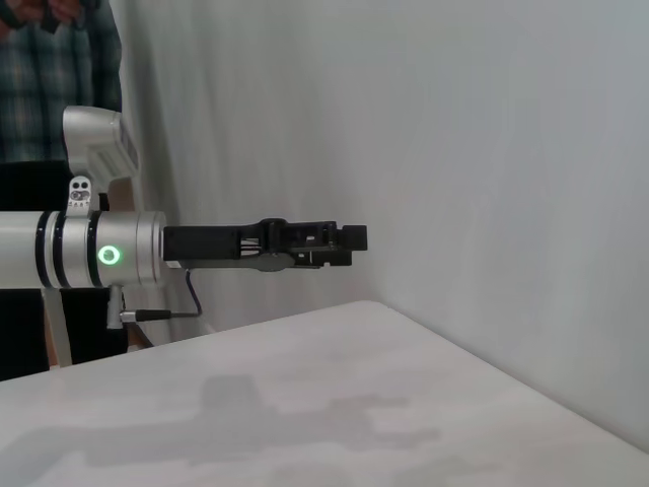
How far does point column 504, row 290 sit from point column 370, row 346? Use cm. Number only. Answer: 18.0
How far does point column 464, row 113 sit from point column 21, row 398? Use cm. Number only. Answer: 57.5
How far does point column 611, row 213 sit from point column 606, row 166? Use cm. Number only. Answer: 4.1
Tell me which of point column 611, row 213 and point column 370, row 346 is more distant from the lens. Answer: point column 370, row 346
